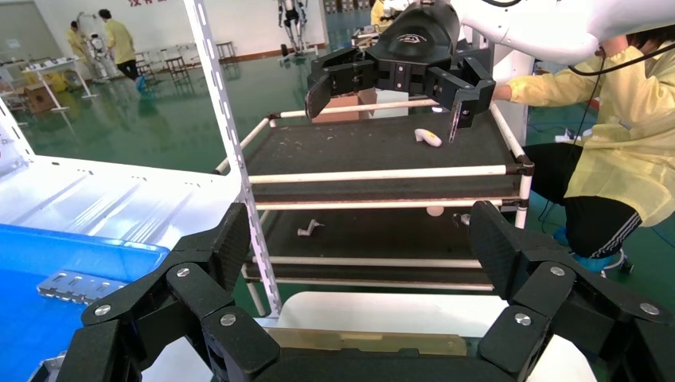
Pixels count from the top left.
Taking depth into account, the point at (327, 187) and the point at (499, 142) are 0.7 m apart.
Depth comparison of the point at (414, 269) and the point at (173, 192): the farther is the point at (414, 269).
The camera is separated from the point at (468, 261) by 1.4 m.
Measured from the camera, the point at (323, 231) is 1.6 m away.
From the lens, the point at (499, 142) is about 1.4 m away.
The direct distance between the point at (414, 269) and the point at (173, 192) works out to 1.0 m.
